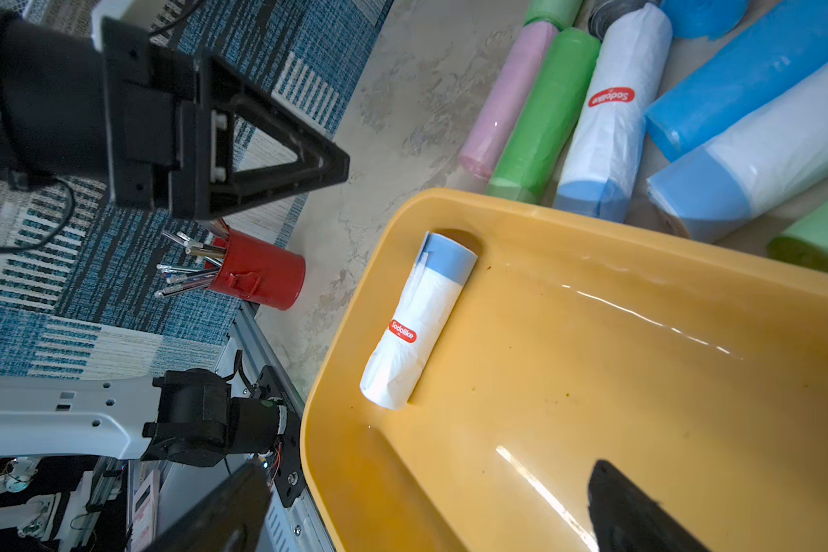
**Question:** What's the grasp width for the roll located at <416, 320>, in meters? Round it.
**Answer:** The roll located at <416, 320> has a width of 0.04 meters.

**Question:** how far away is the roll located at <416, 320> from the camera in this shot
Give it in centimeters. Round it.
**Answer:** The estimated depth of the roll located at <416, 320> from the camera is 28 centimeters.

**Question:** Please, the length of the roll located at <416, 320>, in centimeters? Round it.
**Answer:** Measured end to end, the roll located at <416, 320> is approximately 15 centimeters.

